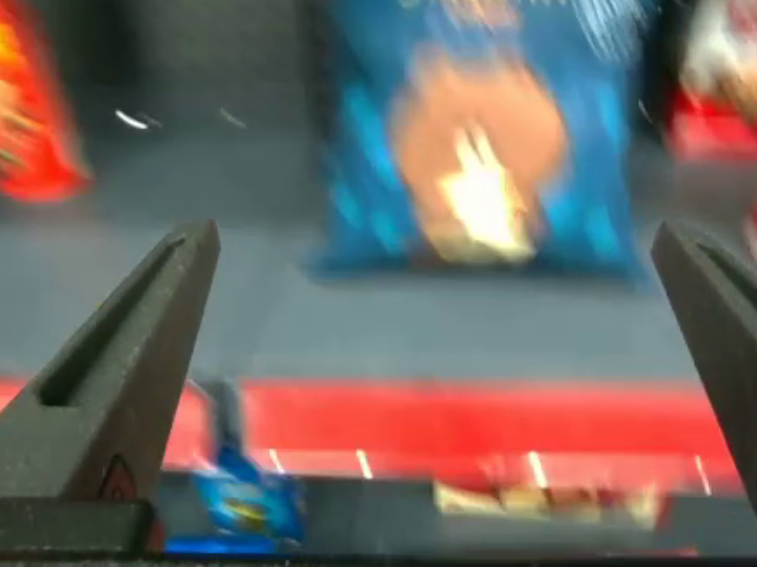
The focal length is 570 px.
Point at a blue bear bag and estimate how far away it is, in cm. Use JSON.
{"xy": [493, 26], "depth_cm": 28.4}
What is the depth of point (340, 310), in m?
0.325
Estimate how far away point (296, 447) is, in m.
0.292
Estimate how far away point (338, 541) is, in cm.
63.4
